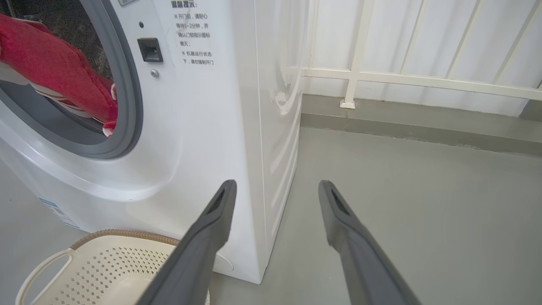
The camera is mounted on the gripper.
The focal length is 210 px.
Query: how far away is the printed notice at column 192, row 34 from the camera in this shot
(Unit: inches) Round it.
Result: 6
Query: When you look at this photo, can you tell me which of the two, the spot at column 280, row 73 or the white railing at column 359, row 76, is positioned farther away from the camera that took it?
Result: white railing at column 359, row 76
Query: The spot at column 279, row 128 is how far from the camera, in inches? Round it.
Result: 14
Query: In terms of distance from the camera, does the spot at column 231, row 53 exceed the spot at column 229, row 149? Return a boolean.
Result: False
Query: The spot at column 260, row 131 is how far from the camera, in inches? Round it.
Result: 10
